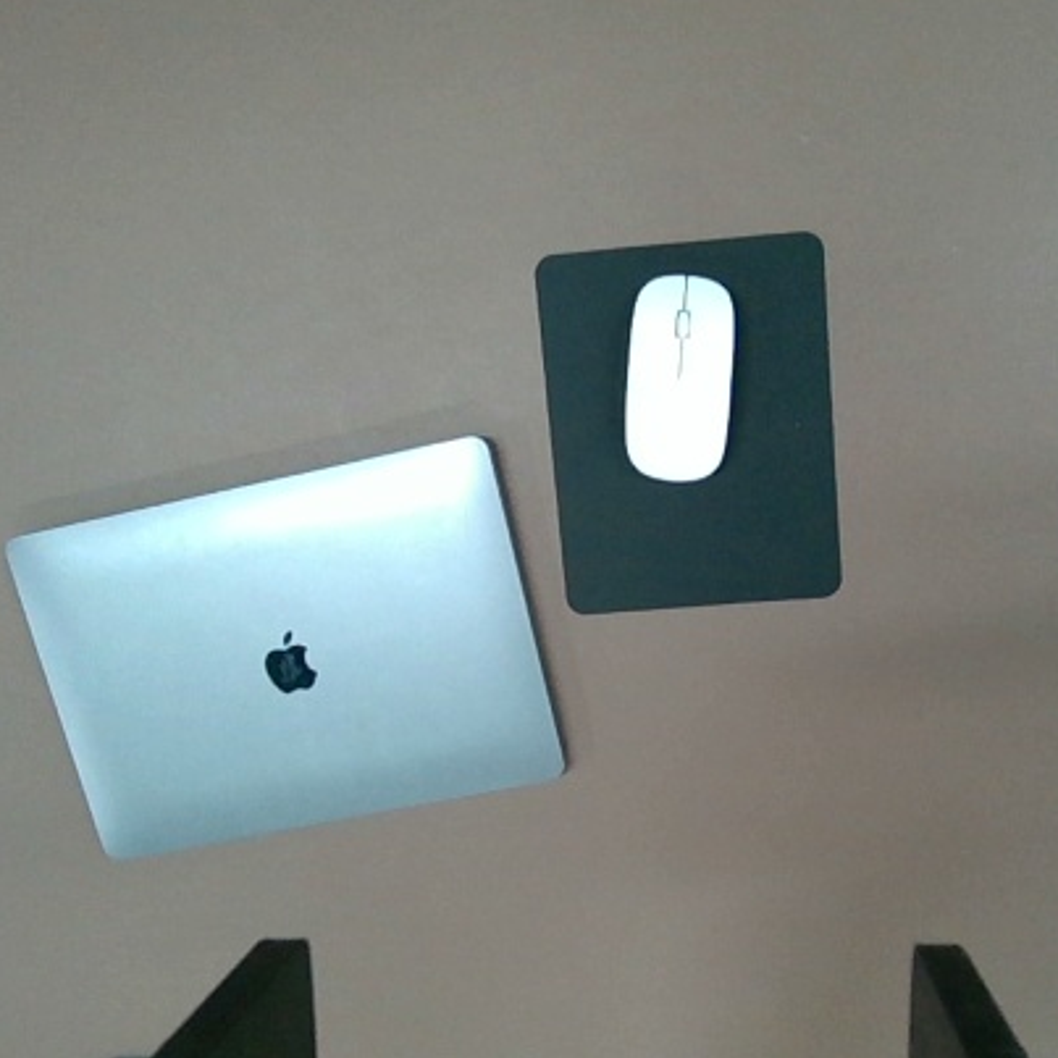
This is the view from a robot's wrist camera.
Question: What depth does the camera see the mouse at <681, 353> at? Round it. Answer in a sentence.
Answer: Its depth is about 56 centimetres.

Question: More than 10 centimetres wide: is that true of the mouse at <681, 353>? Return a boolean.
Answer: false

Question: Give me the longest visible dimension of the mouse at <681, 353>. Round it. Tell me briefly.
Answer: About 11 centimetres.

